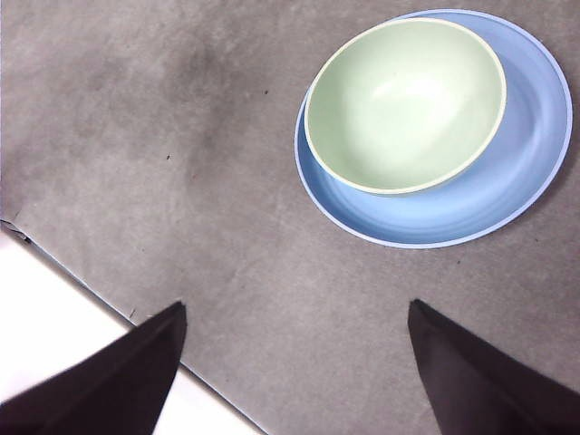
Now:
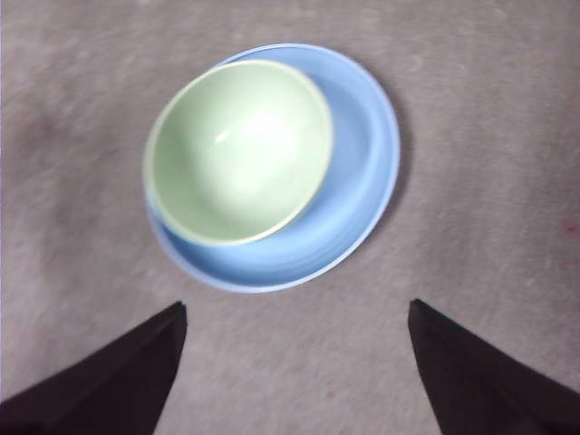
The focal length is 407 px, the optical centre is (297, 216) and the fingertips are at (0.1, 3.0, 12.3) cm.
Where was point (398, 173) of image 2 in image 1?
[561, 164]
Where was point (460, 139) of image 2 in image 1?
out of view
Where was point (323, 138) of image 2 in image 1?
[494, 109]
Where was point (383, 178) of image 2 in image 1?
[545, 165]
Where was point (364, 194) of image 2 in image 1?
[517, 178]
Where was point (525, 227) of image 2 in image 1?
out of view
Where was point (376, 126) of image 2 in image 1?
[545, 109]
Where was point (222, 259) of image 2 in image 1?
[352, 210]
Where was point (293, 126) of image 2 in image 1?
[455, 93]
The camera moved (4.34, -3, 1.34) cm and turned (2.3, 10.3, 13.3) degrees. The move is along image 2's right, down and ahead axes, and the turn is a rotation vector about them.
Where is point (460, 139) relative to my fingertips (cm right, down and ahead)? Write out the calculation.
Same point in image 1: out of view, so can't triangulate
Estimated depth ≈ 30.9 cm
Right of the camera = (x - centre x) · depth / focal length = (460 - 297) · 30.9 / 407 = 12.4 cm
Down from the camera = (y - centre y) · depth / focal length = (139 - 216) · 30.9 / 407 = -5.8 cm
From the fingertips = (right, down, depth) - fingertips = (12.4, -5.8, 30.9) - (0.1, 3.0, 12.3) = (12.3, -8.8, 18.6) cm
Would closing now pinch that exact spot? no
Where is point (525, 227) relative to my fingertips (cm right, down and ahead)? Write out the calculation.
Same point in image 1: out of view, so can't triangulate
Estimated depth ≈ 28.1 cm
Right of the camera = (x - centre x) · depth / focal length = (525 - 297) · 28.1 / 407 = 15.7 cm
Down from the camera = (y - centre y) · depth / focal length = (227 - 216) · 28.1 / 407 = 0.8 cm
From the fingertips = (right, down, depth) - fingertips = (15.7, 0.8, 28.1) - (0.1, 3.0, 12.3) = (15.6, -2.2, 15.8) cm
Would closing now pinch that exact spot? no
